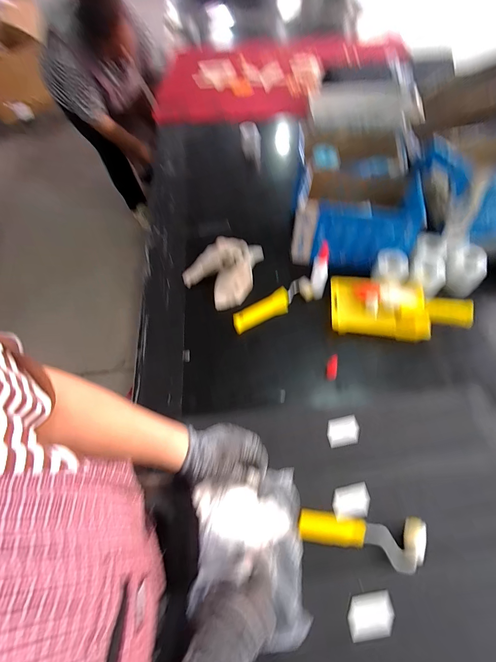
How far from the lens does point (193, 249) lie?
796 millimetres

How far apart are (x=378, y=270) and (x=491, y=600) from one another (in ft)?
1.884

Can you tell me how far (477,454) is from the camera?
48.0 centimetres

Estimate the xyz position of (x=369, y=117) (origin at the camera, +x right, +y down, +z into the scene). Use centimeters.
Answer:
(36.2, -63.4, 89.1)

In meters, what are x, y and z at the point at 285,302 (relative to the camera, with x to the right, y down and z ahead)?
(0.085, -0.064, 0.687)

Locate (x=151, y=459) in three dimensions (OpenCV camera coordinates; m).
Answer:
(-0.134, 0.178, 0.415)

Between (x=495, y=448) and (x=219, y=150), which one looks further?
(x=219, y=150)

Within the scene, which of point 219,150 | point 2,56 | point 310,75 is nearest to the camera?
point 219,150

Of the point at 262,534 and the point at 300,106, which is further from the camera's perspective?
the point at 300,106

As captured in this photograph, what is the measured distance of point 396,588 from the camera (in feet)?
1.348

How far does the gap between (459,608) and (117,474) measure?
47.1 cm

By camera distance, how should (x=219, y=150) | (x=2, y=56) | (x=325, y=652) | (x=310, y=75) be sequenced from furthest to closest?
(x=2, y=56)
(x=310, y=75)
(x=219, y=150)
(x=325, y=652)

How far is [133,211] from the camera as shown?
1887mm

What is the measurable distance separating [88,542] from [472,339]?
2.301 feet

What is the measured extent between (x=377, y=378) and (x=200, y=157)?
105.6 cm

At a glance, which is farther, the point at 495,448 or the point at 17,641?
the point at 495,448

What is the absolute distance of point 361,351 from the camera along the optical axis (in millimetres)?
640

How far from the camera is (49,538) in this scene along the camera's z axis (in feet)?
0.689

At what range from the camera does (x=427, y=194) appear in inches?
27.62

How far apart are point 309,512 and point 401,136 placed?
0.896m

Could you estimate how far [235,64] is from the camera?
4.369ft

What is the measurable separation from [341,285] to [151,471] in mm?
550

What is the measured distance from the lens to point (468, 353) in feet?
1.957
